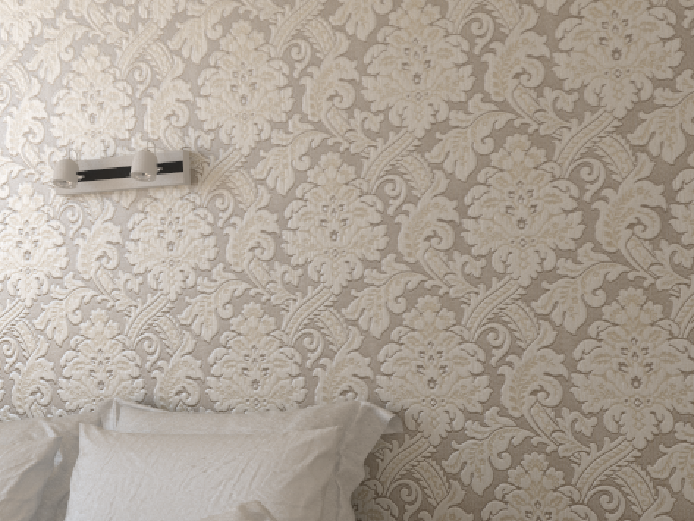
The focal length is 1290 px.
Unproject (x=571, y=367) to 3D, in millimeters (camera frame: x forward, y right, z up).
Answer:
(2357, 396, -189)

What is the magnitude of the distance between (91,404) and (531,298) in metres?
0.98

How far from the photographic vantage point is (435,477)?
8.05ft

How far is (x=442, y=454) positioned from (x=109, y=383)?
0.75 meters

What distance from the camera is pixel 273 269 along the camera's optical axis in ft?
8.50

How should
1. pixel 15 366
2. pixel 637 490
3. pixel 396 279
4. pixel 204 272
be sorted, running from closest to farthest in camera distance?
1. pixel 637 490
2. pixel 396 279
3. pixel 204 272
4. pixel 15 366

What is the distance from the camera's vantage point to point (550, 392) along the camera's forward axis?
237cm

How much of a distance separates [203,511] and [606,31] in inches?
43.5

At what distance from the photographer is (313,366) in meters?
2.55

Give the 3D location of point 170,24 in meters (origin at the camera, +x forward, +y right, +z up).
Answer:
(2.69, -0.37, 0.50)

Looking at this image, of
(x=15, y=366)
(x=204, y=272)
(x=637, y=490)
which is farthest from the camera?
(x=15, y=366)

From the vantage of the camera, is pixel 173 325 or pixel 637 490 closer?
pixel 637 490

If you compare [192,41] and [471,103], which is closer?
[471,103]

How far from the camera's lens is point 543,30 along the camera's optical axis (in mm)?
2384

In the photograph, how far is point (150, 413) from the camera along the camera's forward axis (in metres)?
2.58

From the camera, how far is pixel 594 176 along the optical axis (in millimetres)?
2346

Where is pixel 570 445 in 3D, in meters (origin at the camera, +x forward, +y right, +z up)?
(2.36, 0.39, -0.33)

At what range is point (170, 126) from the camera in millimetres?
2689

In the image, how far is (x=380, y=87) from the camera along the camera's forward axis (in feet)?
8.22

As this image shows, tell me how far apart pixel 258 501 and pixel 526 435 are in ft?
1.68

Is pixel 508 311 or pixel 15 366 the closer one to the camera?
pixel 508 311

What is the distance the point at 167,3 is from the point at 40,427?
0.93 m

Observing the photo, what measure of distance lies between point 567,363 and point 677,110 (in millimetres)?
482
